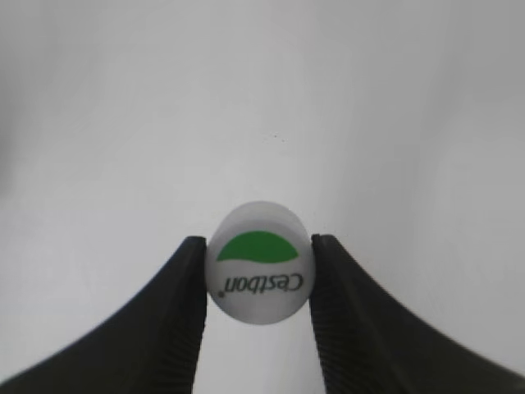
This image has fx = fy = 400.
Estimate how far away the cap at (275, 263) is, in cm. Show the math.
Physical size ≈ 3.0 cm
Edge pixels: (205, 263), (314, 263)
Apparent size = 314 - 205 = 109 px
Depth = focal length × physical size / apparent size = 400 × 3.0 / 109 = 11.0 cm
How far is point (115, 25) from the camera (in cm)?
23.8
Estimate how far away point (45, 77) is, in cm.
24.9
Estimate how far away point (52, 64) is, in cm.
24.7
